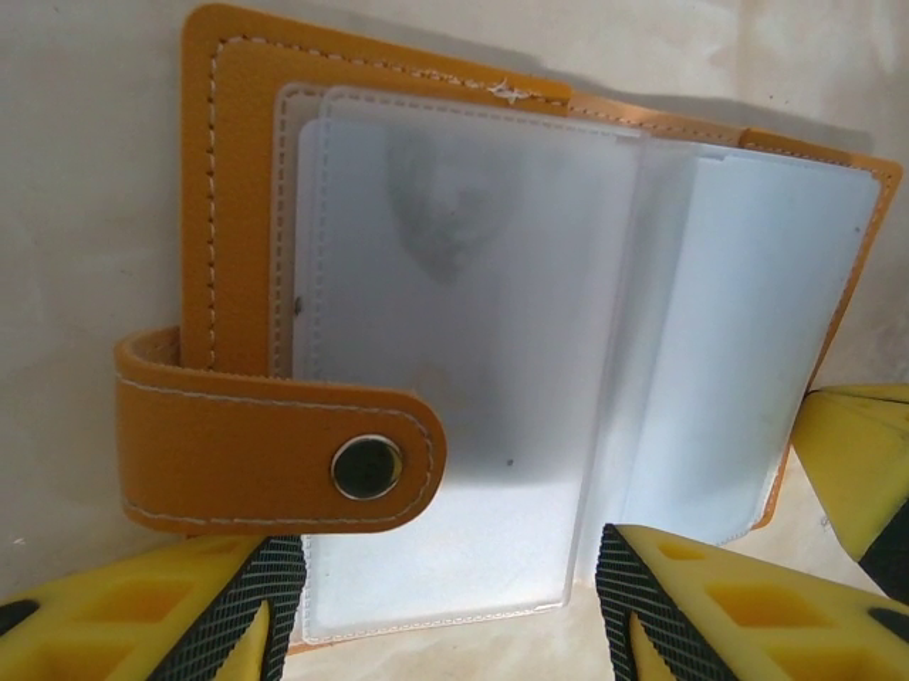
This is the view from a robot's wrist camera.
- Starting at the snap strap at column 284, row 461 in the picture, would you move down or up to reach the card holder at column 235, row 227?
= up
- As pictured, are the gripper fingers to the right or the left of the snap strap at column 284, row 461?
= right
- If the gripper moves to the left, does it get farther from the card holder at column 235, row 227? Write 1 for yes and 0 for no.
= 0
